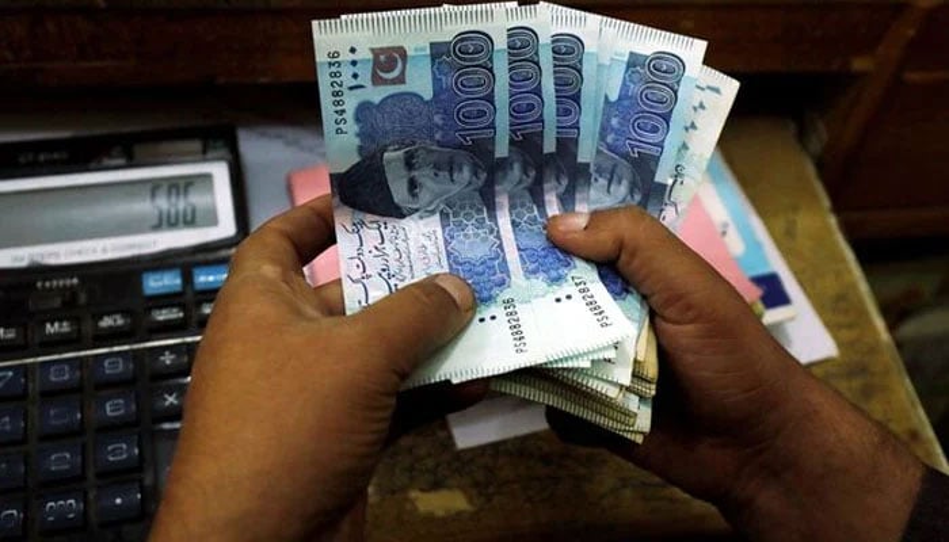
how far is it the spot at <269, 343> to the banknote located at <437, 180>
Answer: 107 mm
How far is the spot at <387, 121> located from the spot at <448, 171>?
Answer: 33 mm
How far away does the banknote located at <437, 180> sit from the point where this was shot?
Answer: 583 mm
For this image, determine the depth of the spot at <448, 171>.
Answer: 582 mm
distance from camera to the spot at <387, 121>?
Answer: 568 mm
